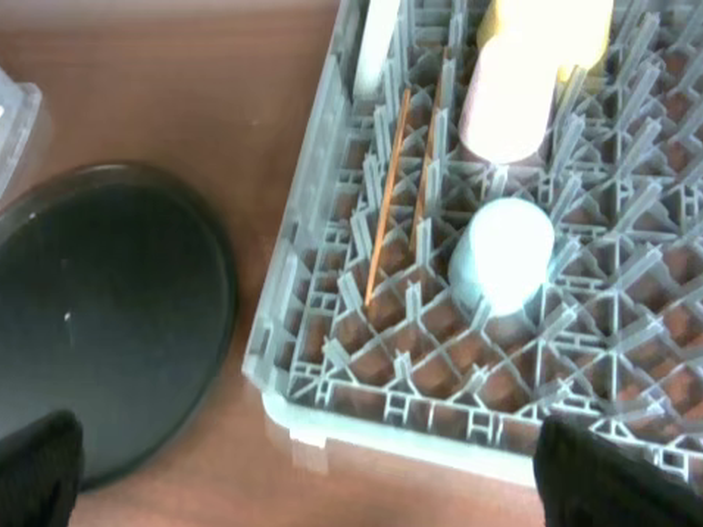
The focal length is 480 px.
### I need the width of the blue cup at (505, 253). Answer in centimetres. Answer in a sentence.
The blue cup at (505, 253) has a width of 7.5 centimetres.

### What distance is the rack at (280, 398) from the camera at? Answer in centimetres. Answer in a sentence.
Looking through the camera, the rack at (280, 398) is about 40.6 centimetres away.

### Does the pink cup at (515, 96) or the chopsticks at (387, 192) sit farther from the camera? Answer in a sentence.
Of the pink cup at (515, 96) and the chopsticks at (387, 192), the one sitting further away is the chopsticks.

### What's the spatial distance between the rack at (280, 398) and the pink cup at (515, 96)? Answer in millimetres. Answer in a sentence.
The real-world distance between the rack at (280, 398) and the pink cup at (515, 96) is approximately 307 millimetres.

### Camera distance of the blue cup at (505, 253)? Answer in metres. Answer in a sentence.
In this image, the depth of the blue cup at (505, 253) is roughly 0.335 metres.

